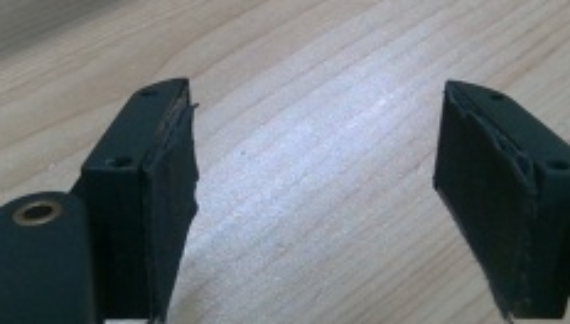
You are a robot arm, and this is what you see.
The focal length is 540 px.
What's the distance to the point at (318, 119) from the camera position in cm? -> 16.6 centimeters
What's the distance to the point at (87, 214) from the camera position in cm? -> 7.7 centimeters
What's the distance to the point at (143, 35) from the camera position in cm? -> 17.0 centimeters
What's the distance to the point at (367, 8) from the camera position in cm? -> 18.8 centimeters
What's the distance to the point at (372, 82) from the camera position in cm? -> 17.4 centimeters
